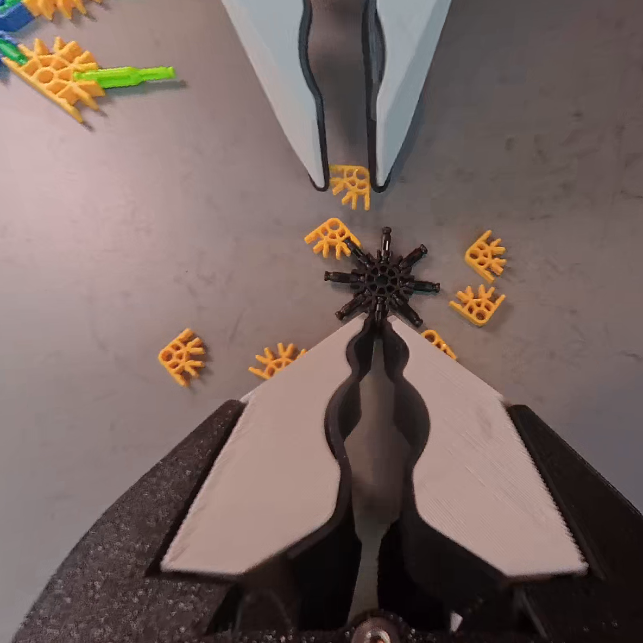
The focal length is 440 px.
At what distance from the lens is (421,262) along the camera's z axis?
0.161m

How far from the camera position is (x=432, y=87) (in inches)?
7.31

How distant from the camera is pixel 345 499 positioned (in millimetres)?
72

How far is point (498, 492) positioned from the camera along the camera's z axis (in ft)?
0.229

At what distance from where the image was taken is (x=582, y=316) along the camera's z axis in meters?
0.147

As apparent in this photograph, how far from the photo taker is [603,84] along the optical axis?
0.582 feet

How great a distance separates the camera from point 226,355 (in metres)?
0.158

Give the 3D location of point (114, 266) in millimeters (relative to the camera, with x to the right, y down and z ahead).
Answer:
(-72, -18, 174)

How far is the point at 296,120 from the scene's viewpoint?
14.9cm

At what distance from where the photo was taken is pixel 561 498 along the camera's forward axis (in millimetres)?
67
